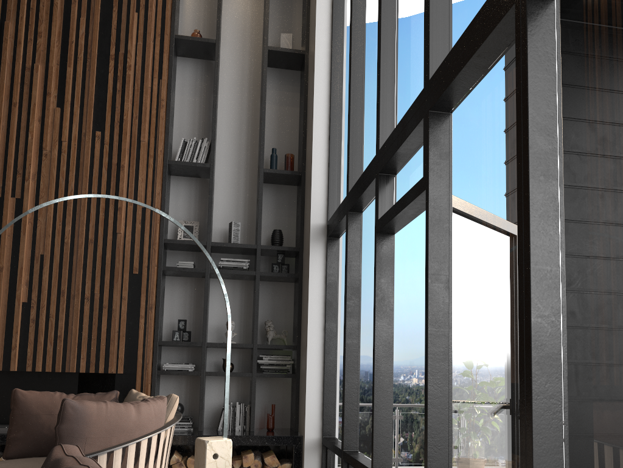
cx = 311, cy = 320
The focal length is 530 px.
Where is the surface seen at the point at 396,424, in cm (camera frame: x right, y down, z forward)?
(93, 112, 578)

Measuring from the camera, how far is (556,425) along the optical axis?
1.66m

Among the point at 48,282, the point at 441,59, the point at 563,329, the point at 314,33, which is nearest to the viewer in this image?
the point at 563,329

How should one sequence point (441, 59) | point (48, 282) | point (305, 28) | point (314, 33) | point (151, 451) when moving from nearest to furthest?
point (441, 59) → point (151, 451) → point (48, 282) → point (314, 33) → point (305, 28)

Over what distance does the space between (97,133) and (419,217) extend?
21.6m

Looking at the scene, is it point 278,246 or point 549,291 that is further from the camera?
point 278,246

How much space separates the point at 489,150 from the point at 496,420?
1103 millimetres

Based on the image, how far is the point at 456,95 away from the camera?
97.4 inches

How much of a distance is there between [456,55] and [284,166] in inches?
150

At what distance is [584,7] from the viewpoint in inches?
64.8

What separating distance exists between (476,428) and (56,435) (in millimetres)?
2188

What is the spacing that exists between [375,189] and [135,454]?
7.37ft

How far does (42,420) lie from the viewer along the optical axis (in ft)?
12.6

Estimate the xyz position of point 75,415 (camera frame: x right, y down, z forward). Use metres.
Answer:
(-1.29, 0.52, 2.90)

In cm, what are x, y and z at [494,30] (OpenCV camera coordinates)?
(69, -109, 201)

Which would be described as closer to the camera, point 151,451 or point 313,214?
point 151,451

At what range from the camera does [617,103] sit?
1.48 metres

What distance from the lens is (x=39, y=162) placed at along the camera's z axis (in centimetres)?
507

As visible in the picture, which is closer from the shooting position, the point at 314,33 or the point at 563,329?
the point at 563,329

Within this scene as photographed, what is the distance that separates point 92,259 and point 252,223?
1.70 meters

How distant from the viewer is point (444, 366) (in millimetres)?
2518

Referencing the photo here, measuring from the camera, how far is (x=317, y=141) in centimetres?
525

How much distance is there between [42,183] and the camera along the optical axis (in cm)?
504
